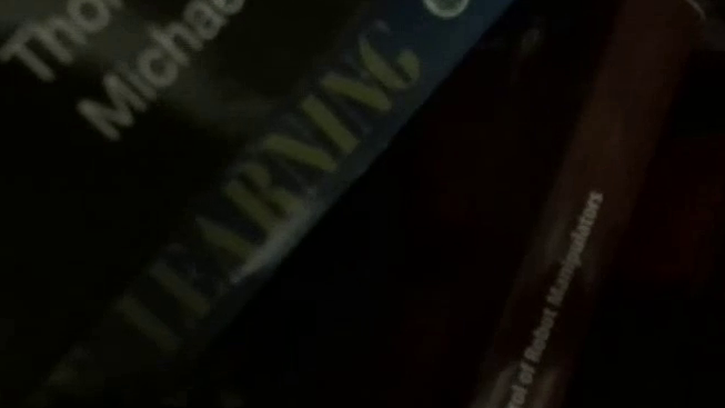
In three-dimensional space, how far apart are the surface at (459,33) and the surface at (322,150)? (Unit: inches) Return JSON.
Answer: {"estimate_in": 1.2}
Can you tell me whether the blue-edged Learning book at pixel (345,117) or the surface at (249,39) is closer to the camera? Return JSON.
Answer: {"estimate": "surface at (249,39)"}
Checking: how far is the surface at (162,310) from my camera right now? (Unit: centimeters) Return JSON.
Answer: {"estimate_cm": 11.2}
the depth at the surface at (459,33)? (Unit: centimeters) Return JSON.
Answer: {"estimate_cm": 13.1}
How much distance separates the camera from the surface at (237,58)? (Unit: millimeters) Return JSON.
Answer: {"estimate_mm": 101}
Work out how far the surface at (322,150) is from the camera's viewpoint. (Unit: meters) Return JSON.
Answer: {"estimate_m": 0.122}
